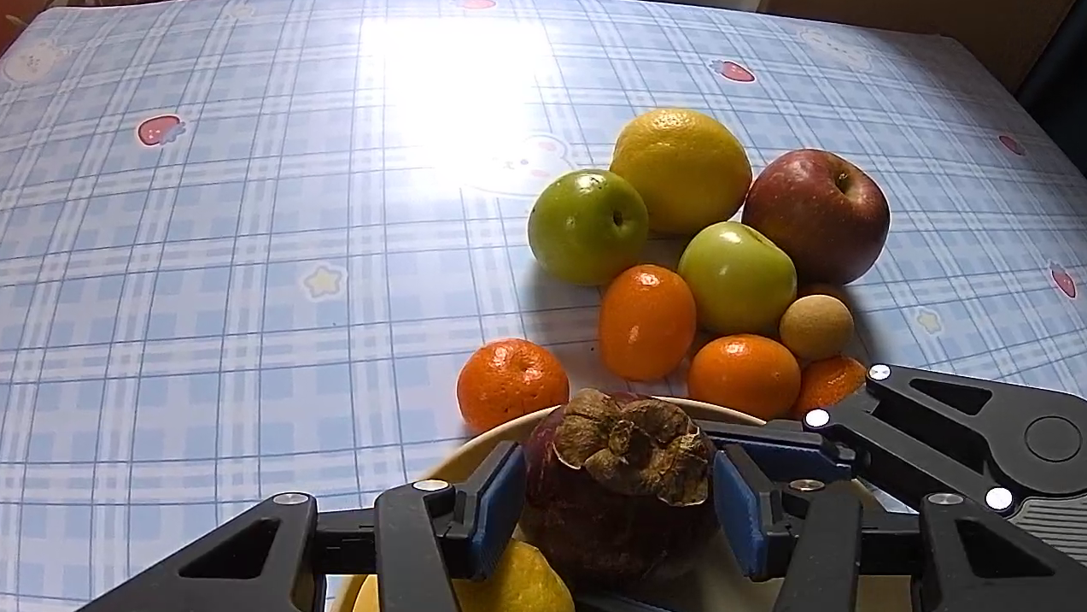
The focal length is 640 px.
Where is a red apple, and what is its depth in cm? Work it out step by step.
Position in the image: (811, 203)
Edges: (769, 164), (873, 263)
Apparent span = √((873 − 769)² + (263 − 164)²) = 144 px
True span ≈ 6.2 cm
Depth = focal length × true span ÷ apparent span = 640 × 6.2 ÷ 144 = 27.6 cm
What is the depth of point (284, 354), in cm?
21.4
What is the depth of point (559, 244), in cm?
23.6
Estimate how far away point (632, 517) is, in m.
0.147
